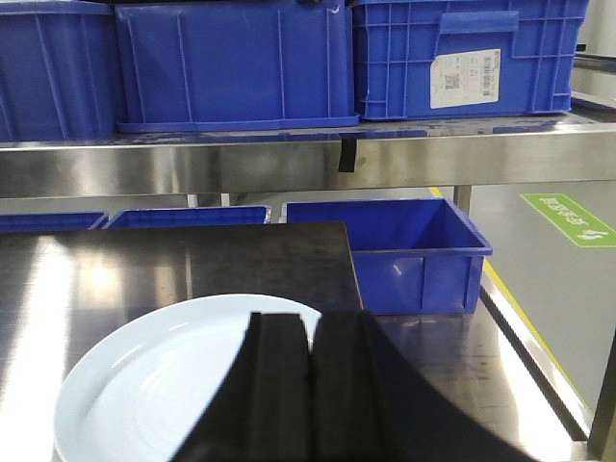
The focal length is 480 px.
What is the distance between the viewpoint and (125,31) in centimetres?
67.1

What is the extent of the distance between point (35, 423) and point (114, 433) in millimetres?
53

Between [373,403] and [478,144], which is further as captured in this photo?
[478,144]

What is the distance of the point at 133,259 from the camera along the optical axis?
0.49 m

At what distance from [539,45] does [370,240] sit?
0.69 metres

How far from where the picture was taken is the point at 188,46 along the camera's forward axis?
682 millimetres

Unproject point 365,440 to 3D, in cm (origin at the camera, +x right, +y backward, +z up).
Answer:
(0.9, -7.5, -3.5)

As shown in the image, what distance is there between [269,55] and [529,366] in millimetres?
843

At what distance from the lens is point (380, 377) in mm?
88

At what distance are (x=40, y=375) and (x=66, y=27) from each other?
420mm

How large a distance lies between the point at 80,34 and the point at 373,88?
1.339 feet

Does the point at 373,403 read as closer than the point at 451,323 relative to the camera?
Yes

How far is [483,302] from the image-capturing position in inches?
50.24

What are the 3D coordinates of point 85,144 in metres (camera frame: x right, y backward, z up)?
(-0.262, -0.564, 0.082)

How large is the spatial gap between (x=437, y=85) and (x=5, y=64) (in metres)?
0.58

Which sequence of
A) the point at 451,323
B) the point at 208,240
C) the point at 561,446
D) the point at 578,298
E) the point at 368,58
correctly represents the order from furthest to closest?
the point at 578,298
the point at 451,323
the point at 561,446
the point at 368,58
the point at 208,240

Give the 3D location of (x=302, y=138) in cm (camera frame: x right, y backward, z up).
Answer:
(-0.6, -56.5, 9.1)

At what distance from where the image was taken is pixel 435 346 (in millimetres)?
1115

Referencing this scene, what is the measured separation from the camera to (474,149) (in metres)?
0.55

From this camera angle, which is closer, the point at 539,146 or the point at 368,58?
the point at 539,146

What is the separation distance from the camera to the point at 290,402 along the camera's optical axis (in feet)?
0.27

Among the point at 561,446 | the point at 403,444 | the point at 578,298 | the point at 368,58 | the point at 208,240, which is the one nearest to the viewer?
the point at 403,444

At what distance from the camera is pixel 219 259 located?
19.21 inches
